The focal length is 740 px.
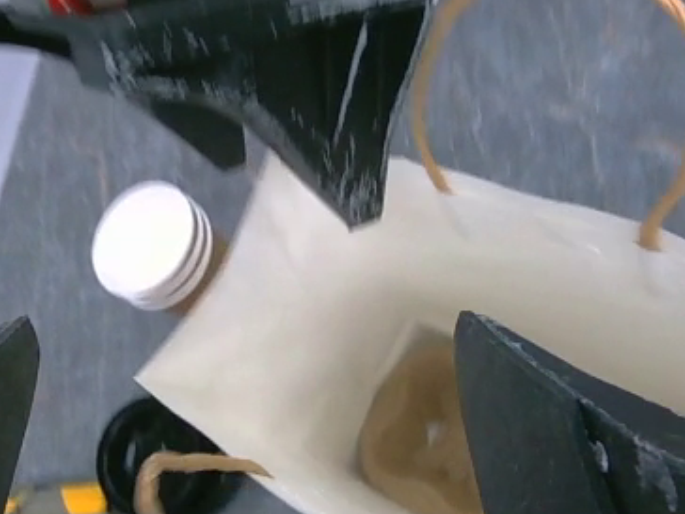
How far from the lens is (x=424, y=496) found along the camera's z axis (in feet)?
1.504

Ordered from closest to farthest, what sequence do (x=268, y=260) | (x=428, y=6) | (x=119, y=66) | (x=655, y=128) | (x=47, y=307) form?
(x=119, y=66) → (x=428, y=6) → (x=268, y=260) → (x=655, y=128) → (x=47, y=307)

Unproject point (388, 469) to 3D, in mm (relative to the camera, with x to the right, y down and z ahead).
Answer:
(28, 133, 469)

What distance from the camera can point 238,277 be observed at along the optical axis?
0.322m

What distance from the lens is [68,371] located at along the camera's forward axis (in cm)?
65.6

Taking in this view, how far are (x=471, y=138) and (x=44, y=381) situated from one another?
0.438 m

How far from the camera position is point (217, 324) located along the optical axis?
0.318 meters

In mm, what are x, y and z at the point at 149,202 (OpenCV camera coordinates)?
(-142, -40, 530)

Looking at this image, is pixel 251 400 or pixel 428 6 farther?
pixel 251 400

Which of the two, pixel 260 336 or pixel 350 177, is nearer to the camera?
pixel 350 177

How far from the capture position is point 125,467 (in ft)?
1.804

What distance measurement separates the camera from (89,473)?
0.606 meters

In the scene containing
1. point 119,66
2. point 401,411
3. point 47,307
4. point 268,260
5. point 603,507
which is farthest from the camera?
point 47,307

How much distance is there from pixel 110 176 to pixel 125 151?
30 mm

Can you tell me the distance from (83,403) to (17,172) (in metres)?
0.305

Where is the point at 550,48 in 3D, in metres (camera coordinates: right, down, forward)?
(0.159, -0.162, 0.591)

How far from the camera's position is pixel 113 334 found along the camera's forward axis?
2.142ft

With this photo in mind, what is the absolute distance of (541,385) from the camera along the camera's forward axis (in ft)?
0.362

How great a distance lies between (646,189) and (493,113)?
5.00 inches

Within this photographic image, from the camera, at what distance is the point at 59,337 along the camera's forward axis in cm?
67.7

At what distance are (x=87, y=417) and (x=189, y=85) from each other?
529mm

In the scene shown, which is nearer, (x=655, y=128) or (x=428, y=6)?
(x=428, y=6)

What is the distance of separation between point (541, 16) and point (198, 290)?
1.140 ft
